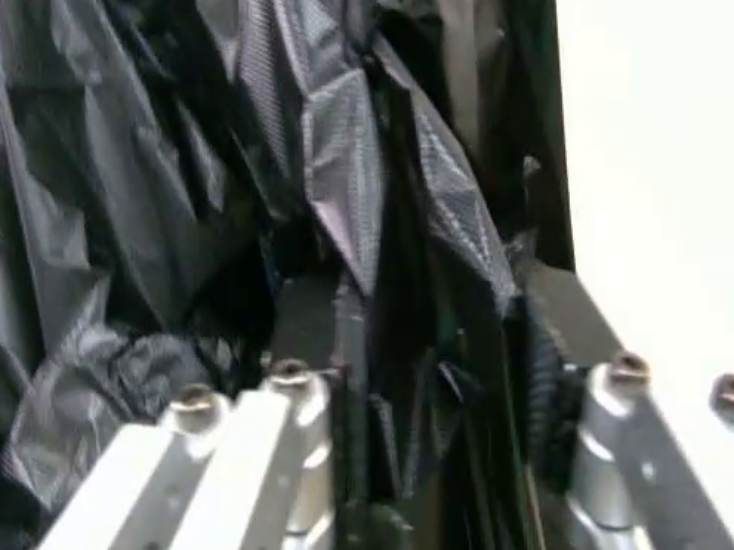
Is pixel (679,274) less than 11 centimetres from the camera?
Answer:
No
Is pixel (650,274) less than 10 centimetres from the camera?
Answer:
No
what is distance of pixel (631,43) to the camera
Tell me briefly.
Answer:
22.2 centimetres.
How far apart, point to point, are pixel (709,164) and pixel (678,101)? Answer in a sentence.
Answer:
They're about 2.8 centimetres apart.
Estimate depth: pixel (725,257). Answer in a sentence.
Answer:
It's about 23.6 centimetres away.
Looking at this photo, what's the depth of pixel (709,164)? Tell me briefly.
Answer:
Depth: 22.9 centimetres.
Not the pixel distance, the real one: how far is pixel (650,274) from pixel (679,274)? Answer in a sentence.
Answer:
The distance is about 1.4 centimetres.
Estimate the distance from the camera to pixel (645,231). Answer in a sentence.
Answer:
It's about 23.6 centimetres away.
